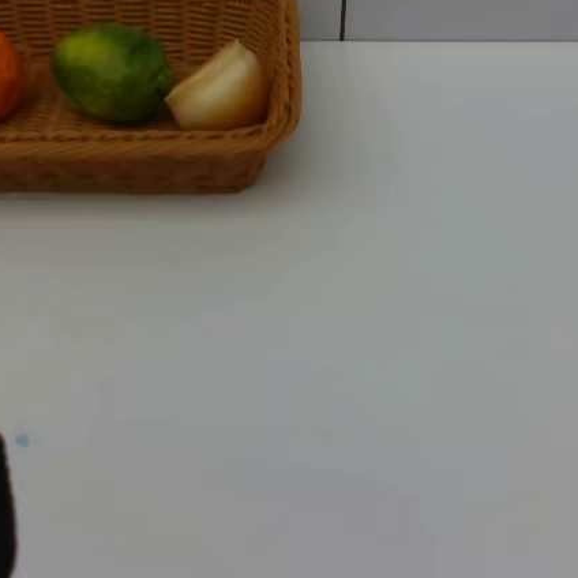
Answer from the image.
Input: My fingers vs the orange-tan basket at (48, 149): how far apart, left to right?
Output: left by 14.3 centimeters
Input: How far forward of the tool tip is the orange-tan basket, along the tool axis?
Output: 37.1 centimeters
